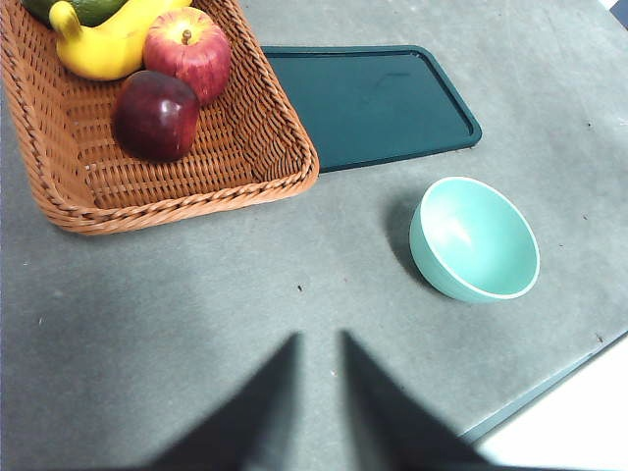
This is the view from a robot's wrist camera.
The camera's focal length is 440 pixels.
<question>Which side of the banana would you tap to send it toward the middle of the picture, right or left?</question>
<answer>left</answer>
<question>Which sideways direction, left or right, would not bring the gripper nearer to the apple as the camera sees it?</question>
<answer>right</answer>
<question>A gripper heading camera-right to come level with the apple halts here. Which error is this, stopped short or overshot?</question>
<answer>overshot</answer>
